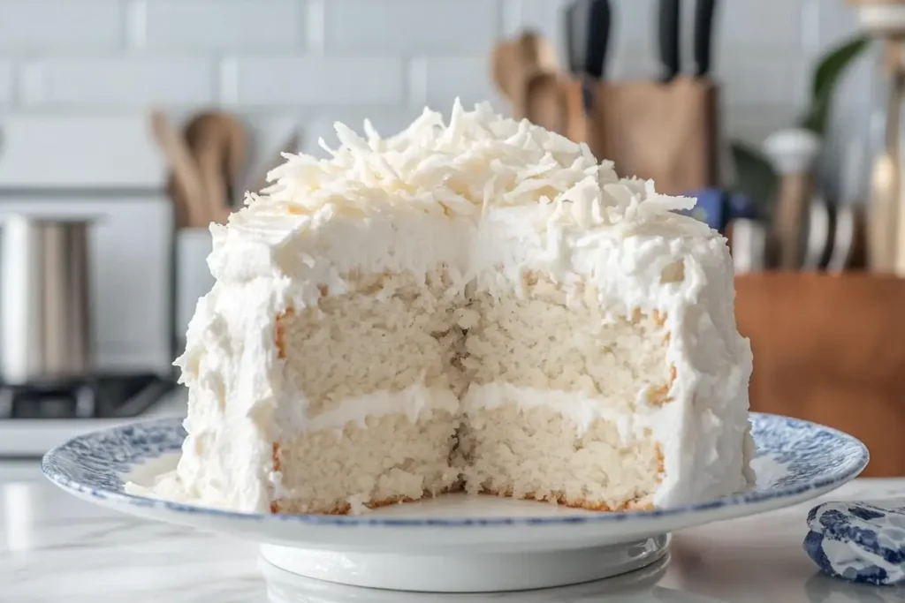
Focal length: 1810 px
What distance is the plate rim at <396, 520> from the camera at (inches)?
25.0
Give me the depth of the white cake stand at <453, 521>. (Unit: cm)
63.6
